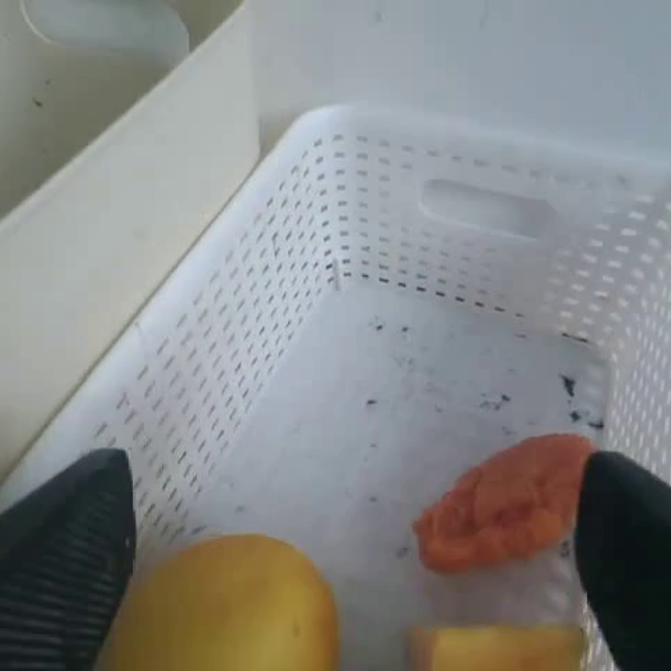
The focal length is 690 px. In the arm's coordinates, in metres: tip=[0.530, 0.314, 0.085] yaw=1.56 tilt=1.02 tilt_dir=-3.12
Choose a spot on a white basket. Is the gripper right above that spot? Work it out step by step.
White basket: at (496, 210)
Where the gripper would land: (364, 645)
Error right in the image ≈ 0.051 m
Error up in the image ≈ 0.140 m
Image right, in the arm's axes = (cos(yaw), sin(yaw)) = (cos(1.56), sin(1.56)) = (0.011, 1.000)
Image up, in the arm's axes = (-sin(yaw), cos(yaw)) = (-1.000, 0.011)
Move = error right * image right + error up * image up = 0.051 * (0.011, 1.000) + 0.140 * (-1.000, 0.011) = (-0.139, 0.053) m
New position = tip + move = (0.530, 0.314) + (-0.139, 0.053) = (0.391, 0.367) m
Distance to move = sqrt((-0.139)^2 + 0.053^2) = 0.149 m
Lined up (within 0.02 m)? 0.149 >= 0.02, so no
